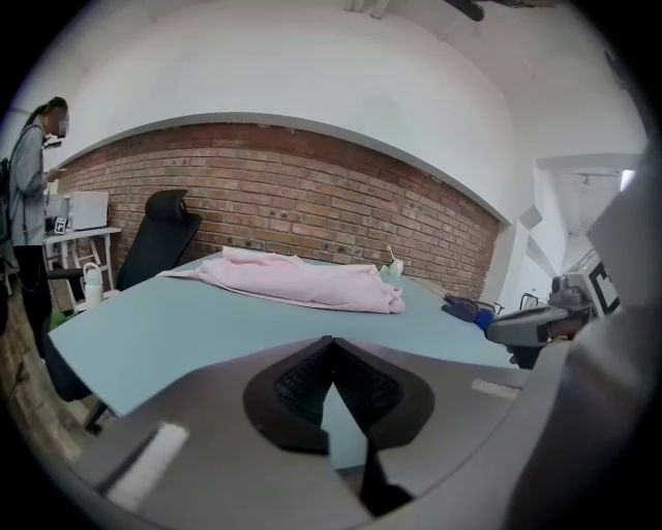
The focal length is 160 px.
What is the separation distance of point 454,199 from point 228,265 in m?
1.38

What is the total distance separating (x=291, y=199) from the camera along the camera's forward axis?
2.497 feet

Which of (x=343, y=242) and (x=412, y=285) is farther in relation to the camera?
(x=343, y=242)

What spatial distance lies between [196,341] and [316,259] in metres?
0.71

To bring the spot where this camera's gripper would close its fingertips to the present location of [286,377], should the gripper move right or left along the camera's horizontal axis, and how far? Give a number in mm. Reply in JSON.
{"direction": "left", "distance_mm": 27}

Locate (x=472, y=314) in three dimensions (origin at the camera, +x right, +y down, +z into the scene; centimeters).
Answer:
(46.2, 16.7, 39.1)

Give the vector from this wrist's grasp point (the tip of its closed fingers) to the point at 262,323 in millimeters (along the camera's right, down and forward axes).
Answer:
(-124, 51, 136)

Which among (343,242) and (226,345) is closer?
(226,345)

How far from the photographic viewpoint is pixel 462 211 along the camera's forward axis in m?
0.94

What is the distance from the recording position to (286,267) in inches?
18.76

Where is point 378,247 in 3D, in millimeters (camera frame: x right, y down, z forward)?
(283, -87, 892)

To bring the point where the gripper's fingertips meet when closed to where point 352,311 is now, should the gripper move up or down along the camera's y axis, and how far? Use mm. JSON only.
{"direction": "down", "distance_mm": 60}

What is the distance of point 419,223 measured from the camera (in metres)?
0.90

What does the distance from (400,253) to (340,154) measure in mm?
674

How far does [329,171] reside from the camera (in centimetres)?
75.9

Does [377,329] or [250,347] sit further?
[377,329]

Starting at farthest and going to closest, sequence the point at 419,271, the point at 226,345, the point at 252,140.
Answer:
the point at 419,271 > the point at 252,140 > the point at 226,345

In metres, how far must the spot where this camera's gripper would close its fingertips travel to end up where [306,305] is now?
0.24

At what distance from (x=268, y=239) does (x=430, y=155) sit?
1008mm

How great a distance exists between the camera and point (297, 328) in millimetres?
255

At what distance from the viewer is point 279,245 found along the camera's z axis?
80.2cm

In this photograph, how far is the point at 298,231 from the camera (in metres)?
0.80

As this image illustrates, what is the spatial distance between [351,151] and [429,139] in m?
0.46

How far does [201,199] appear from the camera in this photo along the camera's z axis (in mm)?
675

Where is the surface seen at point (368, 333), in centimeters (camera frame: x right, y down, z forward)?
(7.4, 13.6, 28.0)

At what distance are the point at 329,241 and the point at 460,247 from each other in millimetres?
1036

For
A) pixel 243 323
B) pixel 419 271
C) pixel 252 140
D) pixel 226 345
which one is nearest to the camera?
pixel 226 345
